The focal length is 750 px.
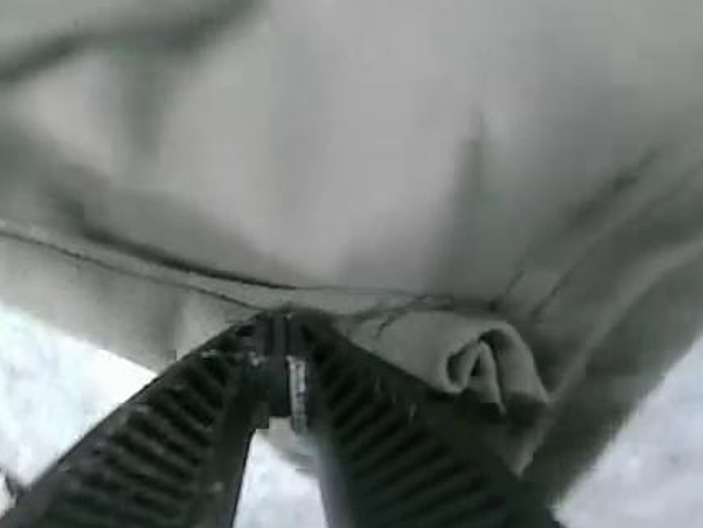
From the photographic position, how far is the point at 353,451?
0.327ft

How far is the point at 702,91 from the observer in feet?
0.41

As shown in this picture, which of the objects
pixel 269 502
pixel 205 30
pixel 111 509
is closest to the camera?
pixel 111 509

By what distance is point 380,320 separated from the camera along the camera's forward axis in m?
0.15

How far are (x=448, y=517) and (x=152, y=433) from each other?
0.04 metres

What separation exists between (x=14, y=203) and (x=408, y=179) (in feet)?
0.29

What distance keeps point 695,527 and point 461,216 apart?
0.12m

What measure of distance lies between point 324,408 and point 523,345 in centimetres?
5.8

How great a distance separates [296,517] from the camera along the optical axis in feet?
0.76

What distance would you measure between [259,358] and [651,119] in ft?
0.26

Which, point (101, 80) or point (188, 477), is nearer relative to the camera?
point (188, 477)

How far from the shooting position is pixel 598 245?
14.5 centimetres

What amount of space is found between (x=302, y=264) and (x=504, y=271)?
1.64 inches

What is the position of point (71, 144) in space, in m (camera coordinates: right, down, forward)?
(-0.059, -0.025, 0.156)

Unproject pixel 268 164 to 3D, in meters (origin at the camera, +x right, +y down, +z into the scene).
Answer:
(-0.017, -0.020, 0.149)

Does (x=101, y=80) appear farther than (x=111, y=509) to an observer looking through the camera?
Yes

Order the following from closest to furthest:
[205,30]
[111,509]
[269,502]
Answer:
[111,509], [205,30], [269,502]

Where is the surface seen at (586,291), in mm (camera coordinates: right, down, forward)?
(46, 5, 149)

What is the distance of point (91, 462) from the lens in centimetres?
9.5

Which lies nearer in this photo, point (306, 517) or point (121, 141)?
point (121, 141)

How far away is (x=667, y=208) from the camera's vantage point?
13.8cm

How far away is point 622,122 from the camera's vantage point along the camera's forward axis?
0.13 meters

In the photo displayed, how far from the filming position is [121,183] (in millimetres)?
158
